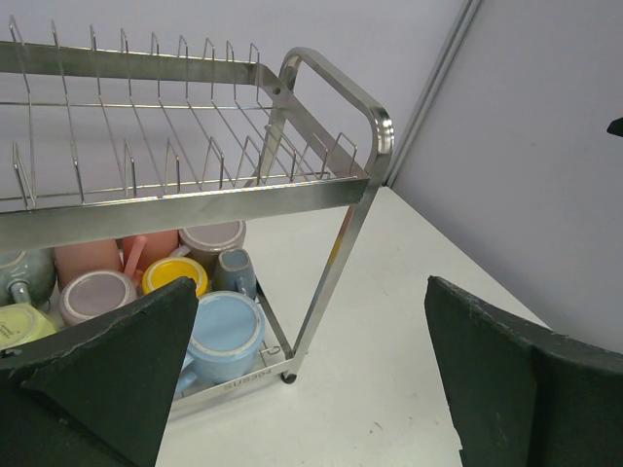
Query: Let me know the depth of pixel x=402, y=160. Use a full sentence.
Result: Pixel x=402, y=160 has a depth from the camera of 104.9 centimeters.
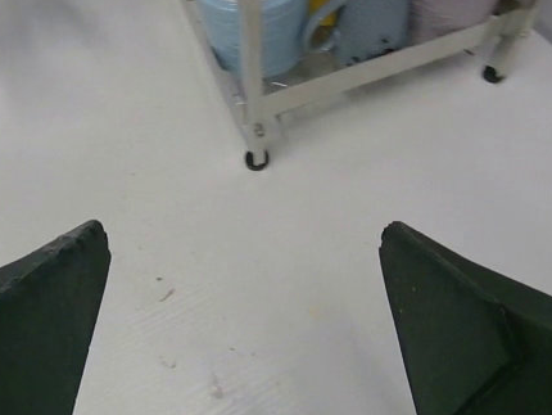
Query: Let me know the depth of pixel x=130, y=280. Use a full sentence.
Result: Pixel x=130, y=280 has a depth from the camera of 42.6 centimeters.
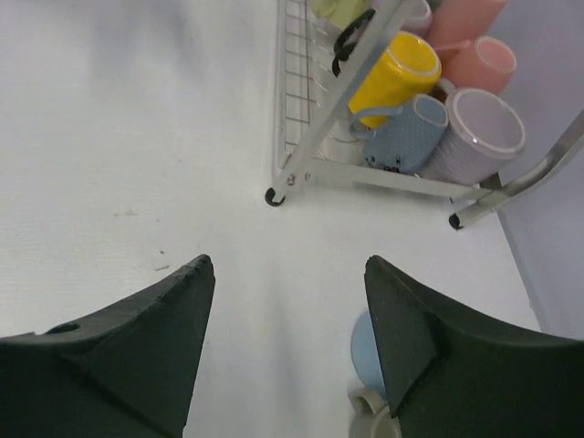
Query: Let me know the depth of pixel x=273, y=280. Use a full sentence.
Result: Pixel x=273, y=280 has a depth from the camera of 38.3 centimeters.
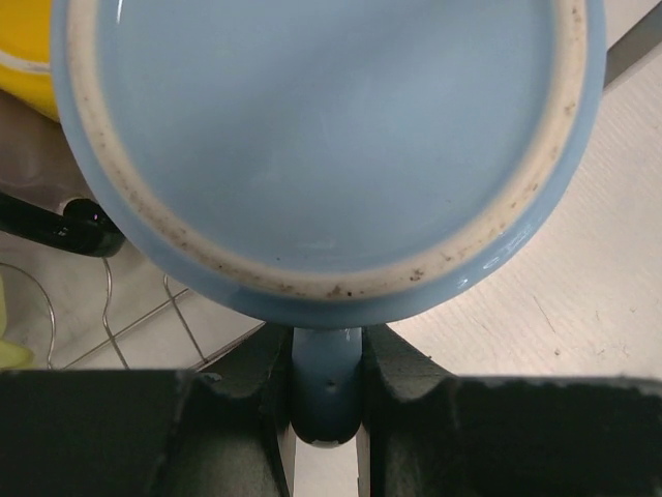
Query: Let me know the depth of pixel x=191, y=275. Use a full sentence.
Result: Pixel x=191, y=275 has a depth from the camera of 7.3 centimeters.
